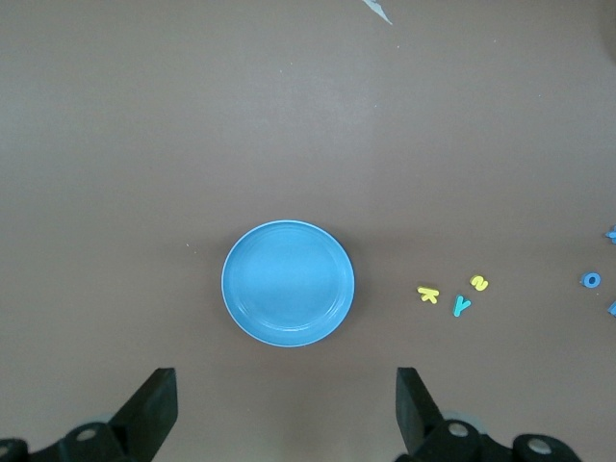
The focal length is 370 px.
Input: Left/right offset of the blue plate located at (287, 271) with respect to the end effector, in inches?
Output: 1.1 in left.
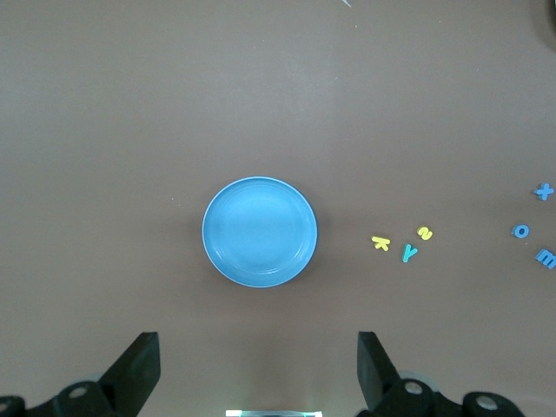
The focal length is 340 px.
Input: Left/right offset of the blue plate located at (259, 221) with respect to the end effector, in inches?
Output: 1.1 in left.
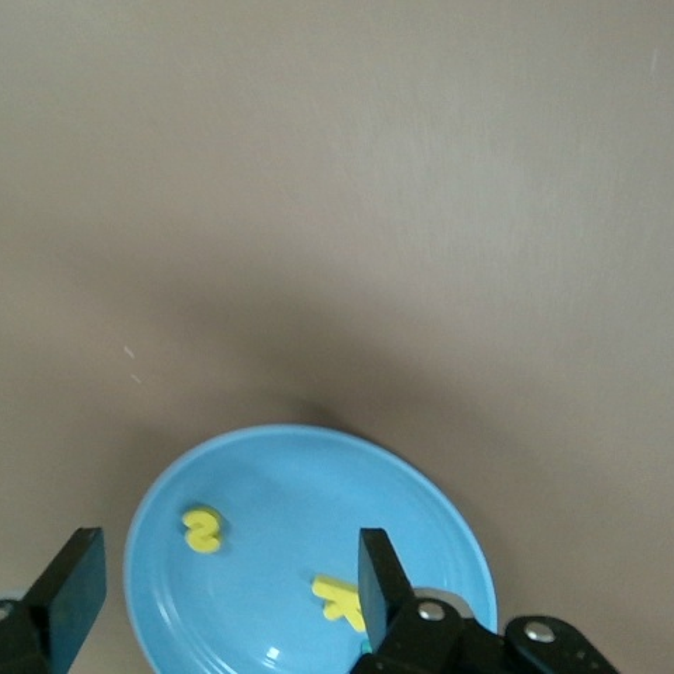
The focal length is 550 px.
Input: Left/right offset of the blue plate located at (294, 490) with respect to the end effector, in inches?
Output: 1.0 in right.
